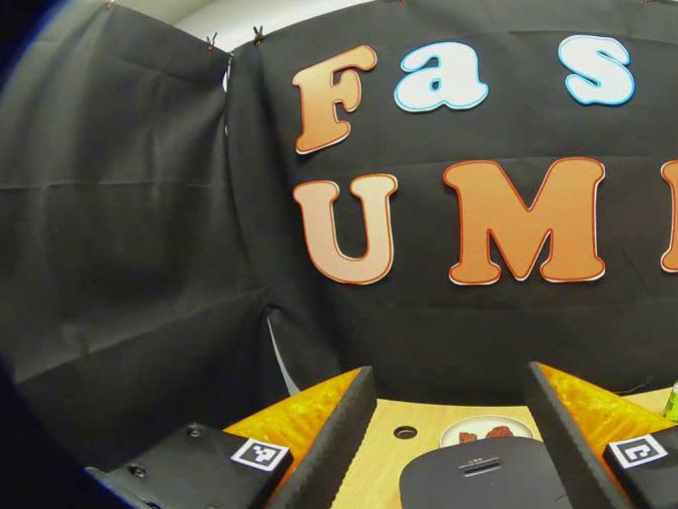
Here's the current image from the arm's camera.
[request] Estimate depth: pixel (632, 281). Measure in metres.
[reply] 0.500 m
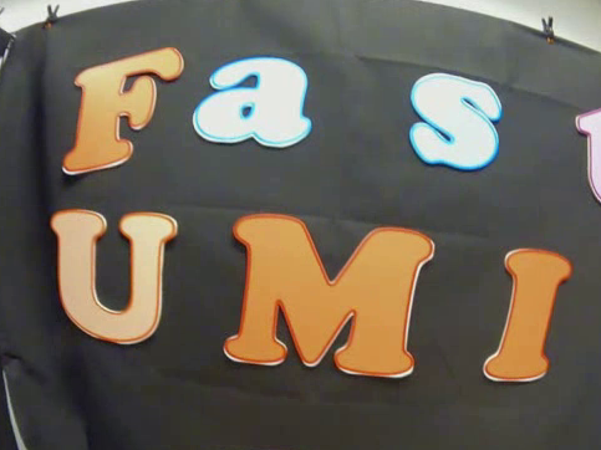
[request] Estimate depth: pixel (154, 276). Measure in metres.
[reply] 0.771 m
